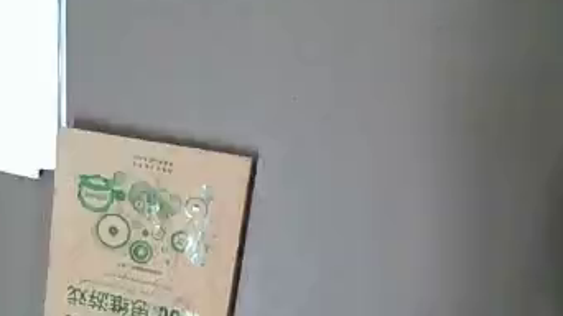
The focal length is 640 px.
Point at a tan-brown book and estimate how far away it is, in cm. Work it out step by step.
Position in the image: (148, 214)
Endpoints: (50, 252), (234, 279)
Apparent size = √((234 - 50)² + (279 - 252)²) = 186 px
Real size ≈ 17.3 cm
Distance = focal length × real size / apparent size = 640 × 17.3 / 186 = 59.5 cm
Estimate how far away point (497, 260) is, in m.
0.562
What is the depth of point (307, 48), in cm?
53.8
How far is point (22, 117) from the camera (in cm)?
57.0
